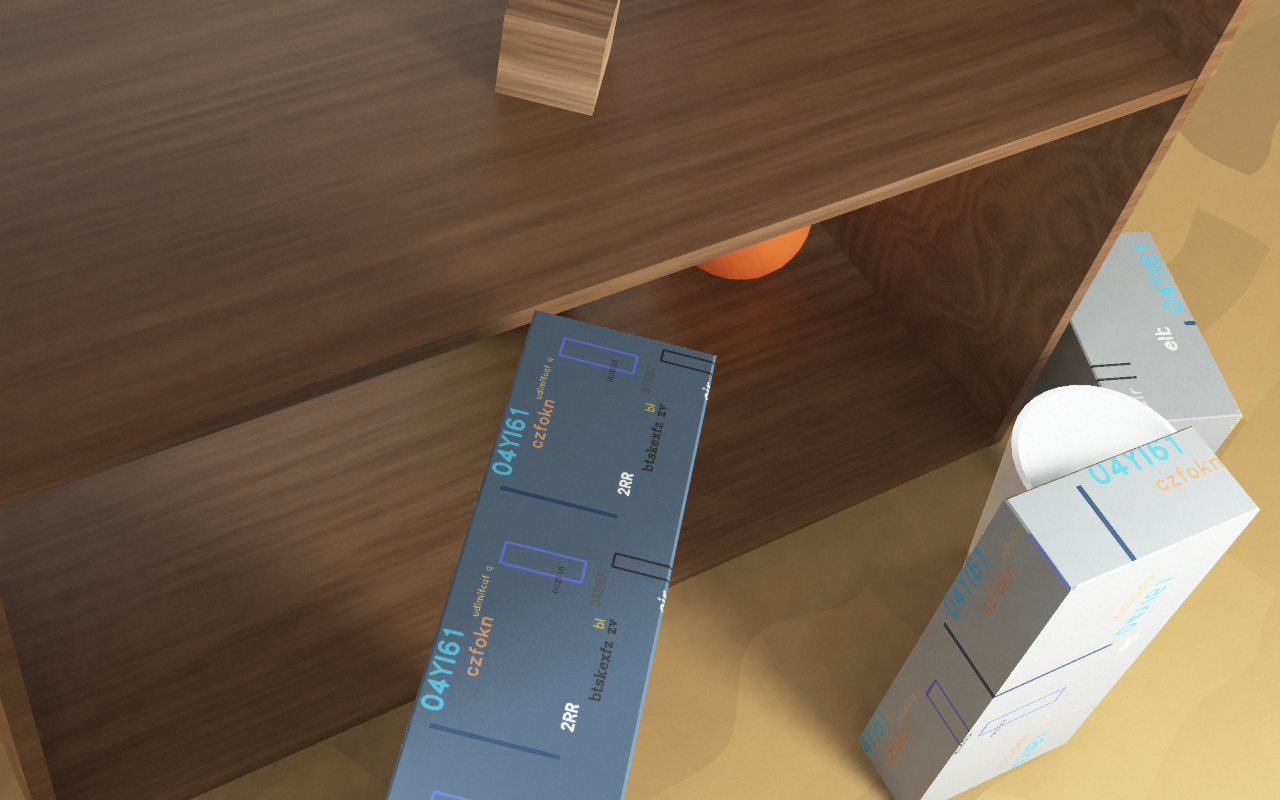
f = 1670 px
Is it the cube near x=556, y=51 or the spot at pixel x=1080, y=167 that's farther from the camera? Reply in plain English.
Of the cube near x=556, y=51 and the spot at pixel x=1080, y=167, the one farther from the camera is the spot at pixel x=1080, y=167.
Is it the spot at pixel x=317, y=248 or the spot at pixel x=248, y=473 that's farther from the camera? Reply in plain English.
Of the spot at pixel x=317, y=248 and the spot at pixel x=248, y=473, the one farther from the camera is the spot at pixel x=248, y=473.
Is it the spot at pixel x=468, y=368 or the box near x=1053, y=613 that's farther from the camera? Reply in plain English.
Of the spot at pixel x=468, y=368 and the box near x=1053, y=613, the one farther from the camera is the spot at pixel x=468, y=368.
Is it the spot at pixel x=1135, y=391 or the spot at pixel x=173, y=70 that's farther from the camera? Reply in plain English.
Of the spot at pixel x=1135, y=391 and the spot at pixel x=173, y=70, the one farther from the camera is the spot at pixel x=1135, y=391.
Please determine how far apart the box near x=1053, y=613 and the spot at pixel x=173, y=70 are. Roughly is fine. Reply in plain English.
The real-world distance between the box near x=1053, y=613 and the spot at pixel x=173, y=70 is approximately 352 mm.
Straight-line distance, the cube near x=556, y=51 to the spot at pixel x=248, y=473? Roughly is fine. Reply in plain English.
Measured in 3D, the distance from the cube near x=556, y=51 to the spot at pixel x=248, y=473 is 287 mm.
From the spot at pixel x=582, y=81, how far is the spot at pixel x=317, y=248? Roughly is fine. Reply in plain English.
The distance of the spot at pixel x=582, y=81 from the spot at pixel x=317, y=248 is about 112 mm.
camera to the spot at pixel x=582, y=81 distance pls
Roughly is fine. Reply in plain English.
Looking through the camera, the spot at pixel x=582, y=81 is about 571 mm away.
